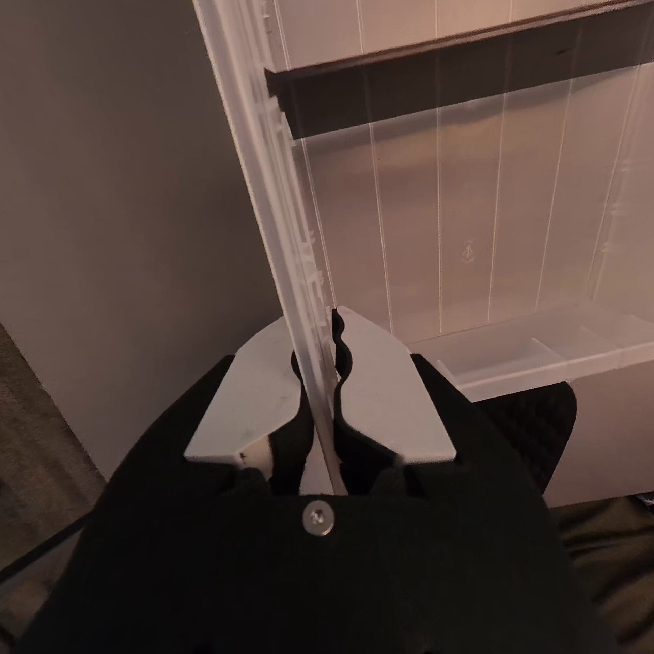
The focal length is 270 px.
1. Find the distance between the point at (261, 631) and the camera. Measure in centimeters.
3.8 cm
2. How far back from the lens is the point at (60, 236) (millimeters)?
143 mm
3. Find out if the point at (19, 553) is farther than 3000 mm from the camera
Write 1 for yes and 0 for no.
0
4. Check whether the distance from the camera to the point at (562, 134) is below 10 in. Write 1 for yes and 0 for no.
1
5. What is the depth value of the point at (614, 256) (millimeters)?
178 mm
